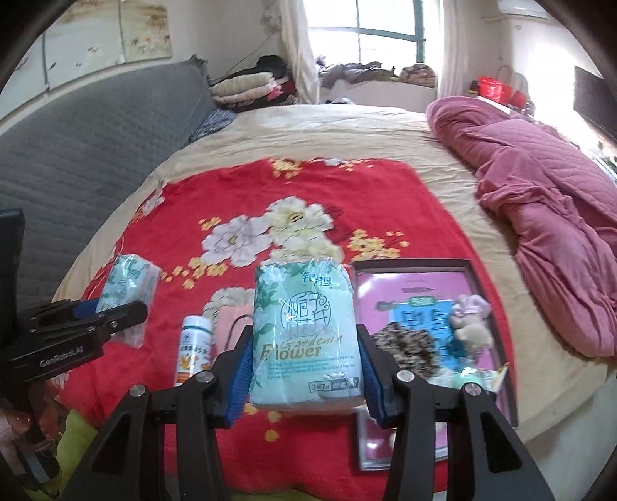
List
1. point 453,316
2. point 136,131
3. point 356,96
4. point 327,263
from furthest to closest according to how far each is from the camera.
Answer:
point 356,96 > point 136,131 > point 453,316 > point 327,263

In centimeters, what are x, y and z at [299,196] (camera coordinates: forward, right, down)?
(55.9, -1.7, -17.8)

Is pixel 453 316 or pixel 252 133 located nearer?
pixel 453 316

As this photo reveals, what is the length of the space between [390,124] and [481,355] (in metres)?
1.215

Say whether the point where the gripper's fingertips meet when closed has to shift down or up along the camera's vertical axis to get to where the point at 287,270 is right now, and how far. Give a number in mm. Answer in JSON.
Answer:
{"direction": "up", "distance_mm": 36}

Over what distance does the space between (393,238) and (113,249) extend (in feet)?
2.379

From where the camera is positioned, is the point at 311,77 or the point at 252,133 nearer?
the point at 252,133

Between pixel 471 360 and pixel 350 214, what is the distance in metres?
0.379

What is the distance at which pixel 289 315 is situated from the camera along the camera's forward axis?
0.107 metres

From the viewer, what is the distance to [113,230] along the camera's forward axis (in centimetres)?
57.8

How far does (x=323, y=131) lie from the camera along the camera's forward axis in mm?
966

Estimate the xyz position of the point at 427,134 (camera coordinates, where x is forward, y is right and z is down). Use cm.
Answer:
(93.4, 61.0, -67.8)

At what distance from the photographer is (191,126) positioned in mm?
1166

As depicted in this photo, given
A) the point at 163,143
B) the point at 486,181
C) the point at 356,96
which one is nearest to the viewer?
the point at 486,181

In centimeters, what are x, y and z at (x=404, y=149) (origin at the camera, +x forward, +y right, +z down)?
(78.5, 38.7, -47.2)

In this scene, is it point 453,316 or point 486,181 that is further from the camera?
point 486,181

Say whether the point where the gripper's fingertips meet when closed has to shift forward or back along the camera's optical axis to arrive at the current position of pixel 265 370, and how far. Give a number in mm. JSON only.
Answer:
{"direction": "back", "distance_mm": 36}

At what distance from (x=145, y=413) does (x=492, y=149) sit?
3.051 feet

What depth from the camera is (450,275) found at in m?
0.364

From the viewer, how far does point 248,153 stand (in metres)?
0.827

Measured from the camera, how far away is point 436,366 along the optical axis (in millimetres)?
238

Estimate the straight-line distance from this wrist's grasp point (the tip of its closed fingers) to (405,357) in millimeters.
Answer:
190

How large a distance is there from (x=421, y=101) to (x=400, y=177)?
8.573 feet

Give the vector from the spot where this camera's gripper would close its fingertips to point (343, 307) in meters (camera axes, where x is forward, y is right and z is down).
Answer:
(-0.022, 0.016, -0.019)

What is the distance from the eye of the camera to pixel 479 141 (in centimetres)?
58.3

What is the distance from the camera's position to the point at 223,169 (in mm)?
665

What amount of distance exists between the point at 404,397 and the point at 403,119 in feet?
4.983
